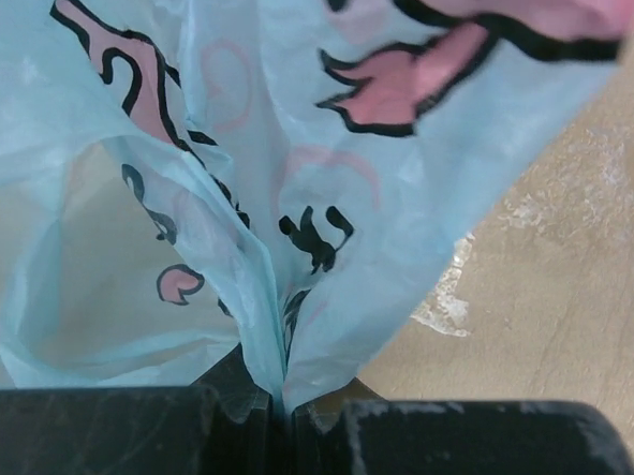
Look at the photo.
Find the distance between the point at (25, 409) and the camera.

3.1 centimetres.

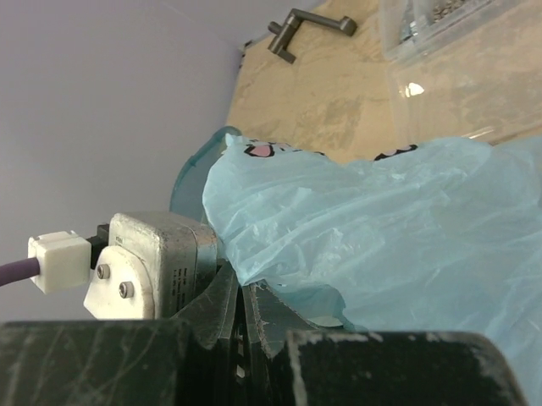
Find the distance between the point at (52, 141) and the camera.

68.6 centimetres.

